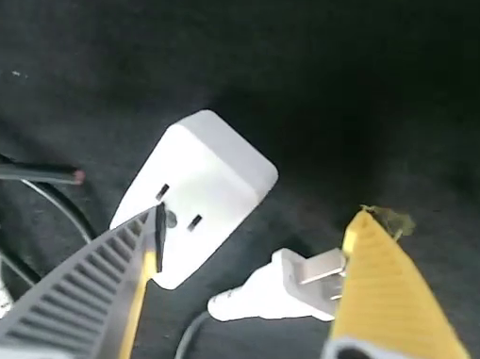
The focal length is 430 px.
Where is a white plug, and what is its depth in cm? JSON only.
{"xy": [295, 286], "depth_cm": 11.4}
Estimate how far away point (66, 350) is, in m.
0.077
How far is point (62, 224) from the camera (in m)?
0.154
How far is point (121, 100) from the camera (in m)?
0.130
